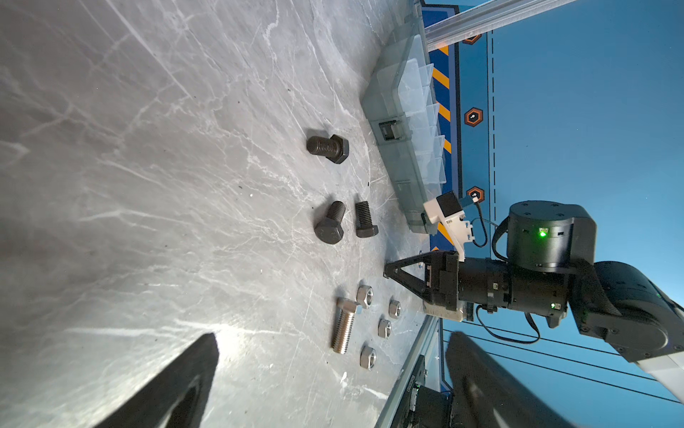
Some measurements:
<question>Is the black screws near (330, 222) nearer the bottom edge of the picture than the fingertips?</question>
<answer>No.</answer>
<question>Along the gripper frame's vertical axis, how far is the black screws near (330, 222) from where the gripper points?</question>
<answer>Move the gripper 0.022 m down.</answer>
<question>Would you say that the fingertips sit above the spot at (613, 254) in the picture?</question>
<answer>No.</answer>
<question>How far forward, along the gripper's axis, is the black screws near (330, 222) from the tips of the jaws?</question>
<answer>Around 0.133 m to go.</answer>
